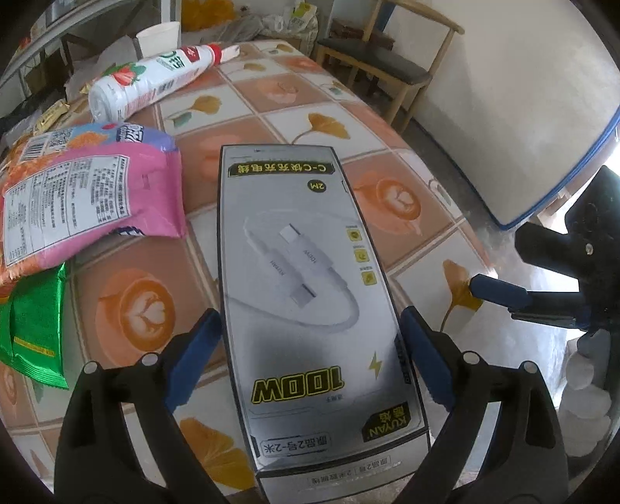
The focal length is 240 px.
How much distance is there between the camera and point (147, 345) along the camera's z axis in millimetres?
101

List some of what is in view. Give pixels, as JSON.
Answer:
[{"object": "cable box", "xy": [310, 295]}]

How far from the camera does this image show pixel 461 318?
144 millimetres

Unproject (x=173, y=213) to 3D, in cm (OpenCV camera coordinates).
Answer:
(-8.3, -2.0, 12.5)

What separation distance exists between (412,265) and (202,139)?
0.669 feet

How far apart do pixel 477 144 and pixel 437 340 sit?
130.0 centimetres

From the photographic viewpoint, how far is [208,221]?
0.15 meters

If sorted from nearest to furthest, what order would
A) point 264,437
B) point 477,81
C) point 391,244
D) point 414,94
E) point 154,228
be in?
point 264,437
point 154,228
point 391,244
point 477,81
point 414,94

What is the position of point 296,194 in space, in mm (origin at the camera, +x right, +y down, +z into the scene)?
(-9, -30, 134)

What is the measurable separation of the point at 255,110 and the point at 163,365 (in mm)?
241

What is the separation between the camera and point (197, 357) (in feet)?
0.26

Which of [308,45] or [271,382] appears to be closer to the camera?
[271,382]

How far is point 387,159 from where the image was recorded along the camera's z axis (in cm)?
20.9

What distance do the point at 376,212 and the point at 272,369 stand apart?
0.13 m

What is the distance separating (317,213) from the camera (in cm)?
13.0

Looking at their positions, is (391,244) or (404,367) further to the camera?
(391,244)

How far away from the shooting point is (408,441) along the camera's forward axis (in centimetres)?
7.1

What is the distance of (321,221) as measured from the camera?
12.8 centimetres
